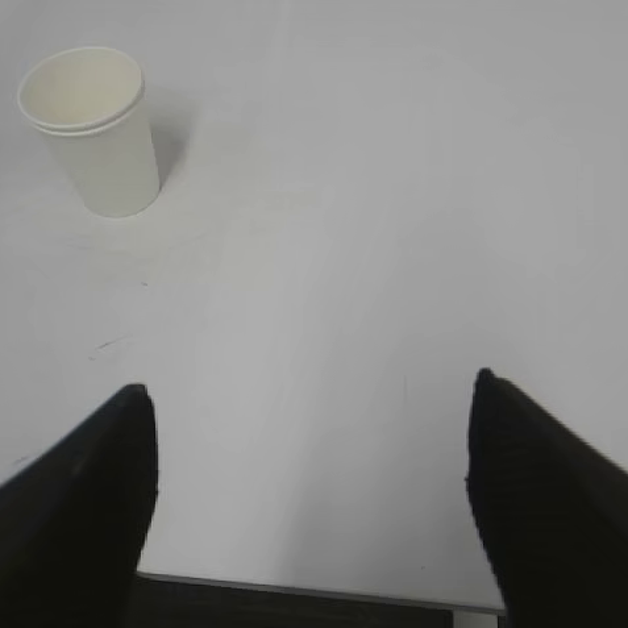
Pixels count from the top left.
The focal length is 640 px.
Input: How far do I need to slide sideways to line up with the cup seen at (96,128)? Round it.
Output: About 12 cm left, I think.
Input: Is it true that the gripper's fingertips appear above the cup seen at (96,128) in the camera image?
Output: No.
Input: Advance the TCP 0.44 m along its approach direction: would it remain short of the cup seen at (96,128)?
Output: No
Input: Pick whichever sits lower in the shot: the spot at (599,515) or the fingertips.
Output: The spot at (599,515) is lower in the shot.
